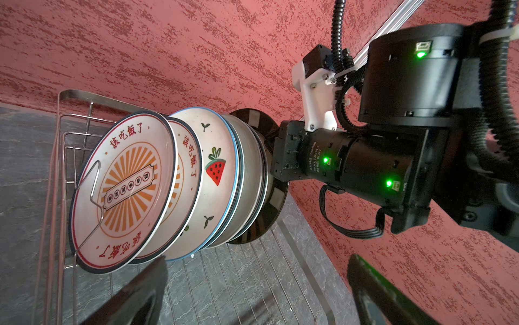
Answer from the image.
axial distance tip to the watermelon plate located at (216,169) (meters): 0.155
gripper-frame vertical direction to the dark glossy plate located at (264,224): down
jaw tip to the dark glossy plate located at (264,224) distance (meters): 0.190
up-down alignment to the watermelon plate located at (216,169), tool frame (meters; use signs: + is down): 0.033
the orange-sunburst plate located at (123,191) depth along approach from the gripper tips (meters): 0.123
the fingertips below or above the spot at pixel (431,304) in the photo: above
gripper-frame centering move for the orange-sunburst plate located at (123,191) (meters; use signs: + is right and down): -0.166, 0.046
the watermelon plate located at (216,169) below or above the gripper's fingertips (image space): above
